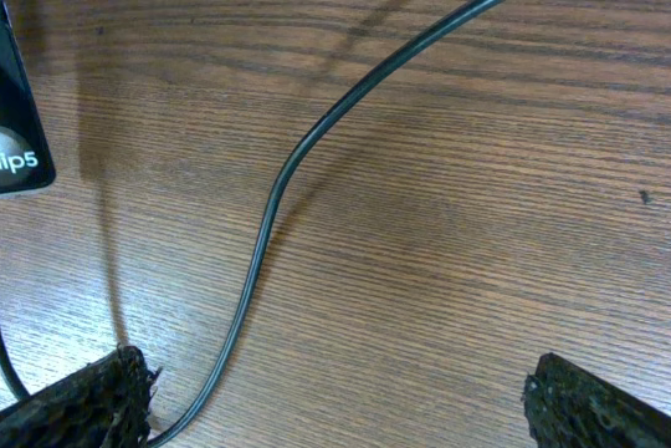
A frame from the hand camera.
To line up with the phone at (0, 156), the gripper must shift left.
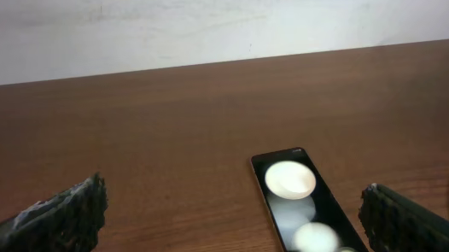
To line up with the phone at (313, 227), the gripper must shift right.
